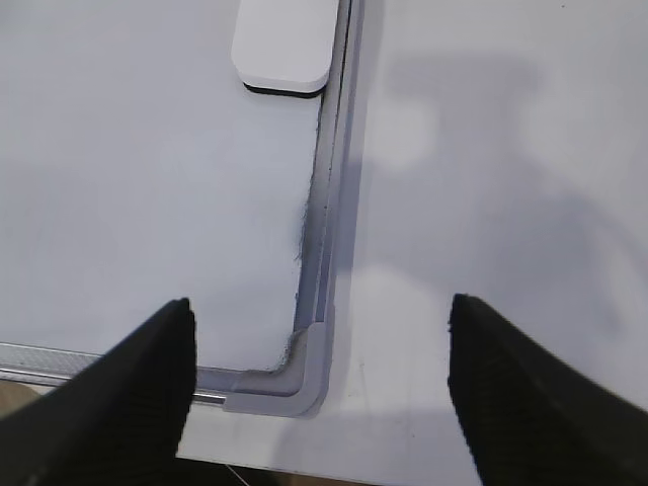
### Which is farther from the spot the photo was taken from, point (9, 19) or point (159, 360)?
point (9, 19)

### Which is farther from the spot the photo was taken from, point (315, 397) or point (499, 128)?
point (499, 128)

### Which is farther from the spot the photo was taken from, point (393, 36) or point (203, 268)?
point (393, 36)

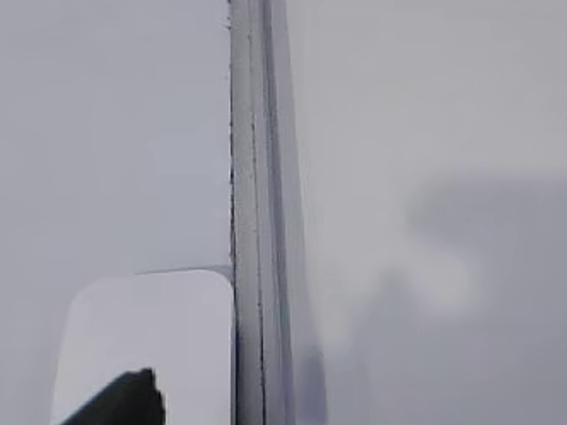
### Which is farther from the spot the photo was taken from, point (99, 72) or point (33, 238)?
point (99, 72)

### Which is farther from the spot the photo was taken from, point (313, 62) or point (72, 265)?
point (313, 62)

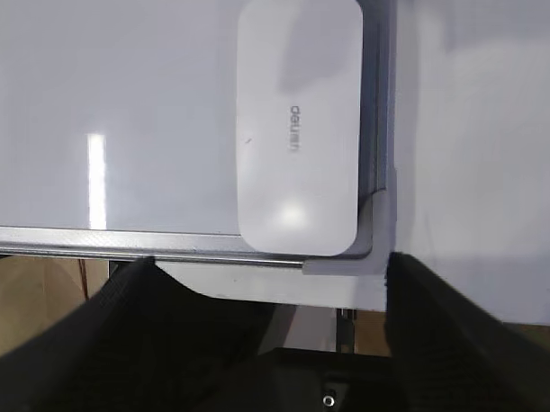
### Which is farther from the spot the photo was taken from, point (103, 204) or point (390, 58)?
point (103, 204)

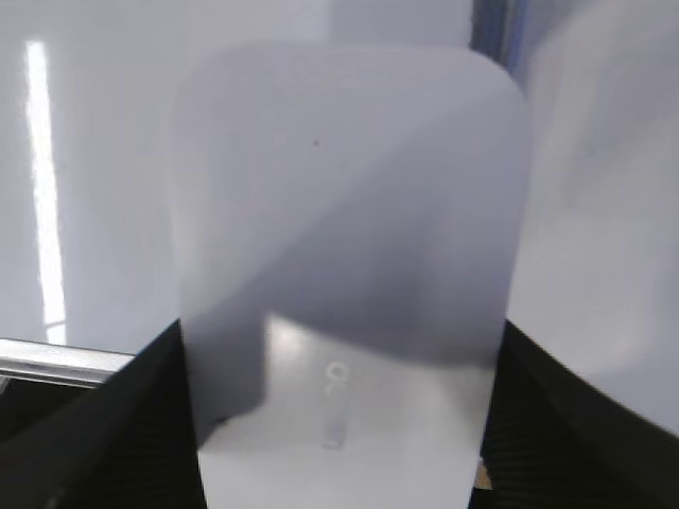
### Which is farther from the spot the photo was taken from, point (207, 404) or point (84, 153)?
point (84, 153)

